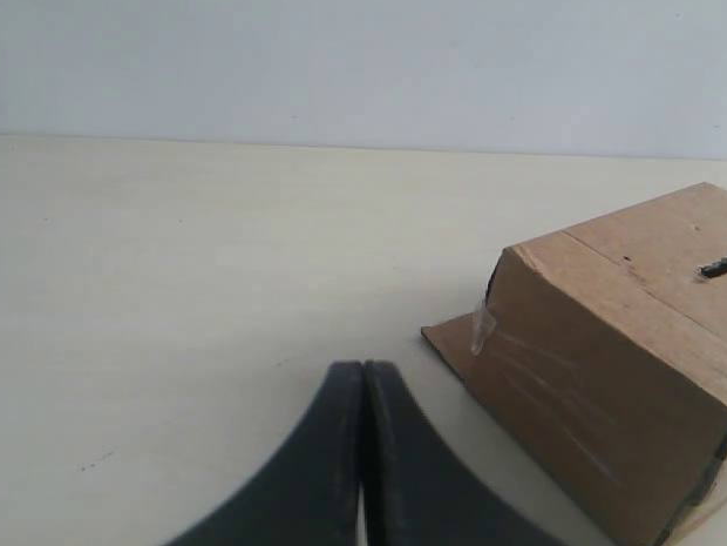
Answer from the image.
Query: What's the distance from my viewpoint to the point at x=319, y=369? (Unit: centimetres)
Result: 37.7 cm
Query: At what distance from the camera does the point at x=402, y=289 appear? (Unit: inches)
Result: 17.8 in
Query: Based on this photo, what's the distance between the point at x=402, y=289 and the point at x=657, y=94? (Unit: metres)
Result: 0.423 m
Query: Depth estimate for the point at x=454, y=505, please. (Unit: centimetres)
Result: 7.0 cm
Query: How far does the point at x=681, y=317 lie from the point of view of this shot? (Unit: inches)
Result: 10.7 in
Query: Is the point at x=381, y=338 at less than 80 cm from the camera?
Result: Yes
